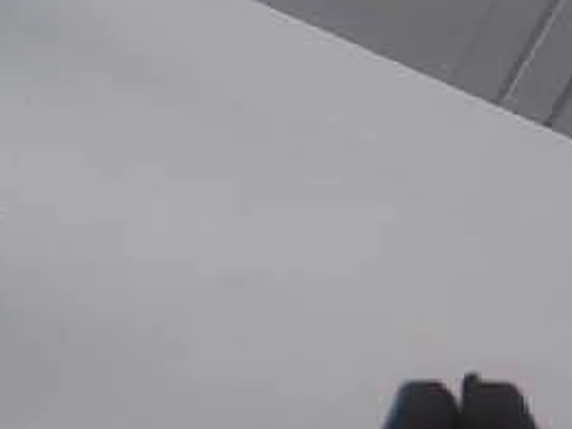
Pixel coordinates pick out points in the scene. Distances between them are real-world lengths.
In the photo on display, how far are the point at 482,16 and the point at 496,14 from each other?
0.042 feet

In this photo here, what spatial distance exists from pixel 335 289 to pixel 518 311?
10.8cm

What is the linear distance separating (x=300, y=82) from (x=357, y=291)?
217mm

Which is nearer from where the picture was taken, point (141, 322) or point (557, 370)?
point (141, 322)

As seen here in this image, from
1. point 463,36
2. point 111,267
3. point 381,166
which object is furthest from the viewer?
point 463,36

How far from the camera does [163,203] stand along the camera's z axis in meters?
0.494

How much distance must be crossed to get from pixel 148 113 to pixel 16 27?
0.084m

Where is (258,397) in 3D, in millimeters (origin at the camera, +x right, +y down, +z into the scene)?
(-10, 67, 408)

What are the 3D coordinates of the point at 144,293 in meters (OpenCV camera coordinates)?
(-0.054, 0.030, 0.433)

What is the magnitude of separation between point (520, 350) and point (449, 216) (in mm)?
112

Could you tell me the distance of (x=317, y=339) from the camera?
1.484 feet

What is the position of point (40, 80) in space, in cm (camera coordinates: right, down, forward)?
(-11.6, -6.5, 54.3)

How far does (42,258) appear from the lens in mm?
427

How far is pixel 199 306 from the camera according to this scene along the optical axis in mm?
439

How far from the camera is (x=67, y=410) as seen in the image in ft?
1.201

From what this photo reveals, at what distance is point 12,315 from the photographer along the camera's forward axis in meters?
0.394

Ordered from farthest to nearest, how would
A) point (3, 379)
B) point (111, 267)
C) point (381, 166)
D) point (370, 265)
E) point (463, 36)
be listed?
point (463, 36) → point (381, 166) → point (370, 265) → point (111, 267) → point (3, 379)

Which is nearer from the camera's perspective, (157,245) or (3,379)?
(3,379)

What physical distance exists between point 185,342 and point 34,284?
5.8 centimetres

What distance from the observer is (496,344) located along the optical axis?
1.656ft

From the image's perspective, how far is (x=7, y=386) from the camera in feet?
1.199

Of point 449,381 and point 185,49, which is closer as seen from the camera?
point 449,381

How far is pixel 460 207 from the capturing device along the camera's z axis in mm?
618
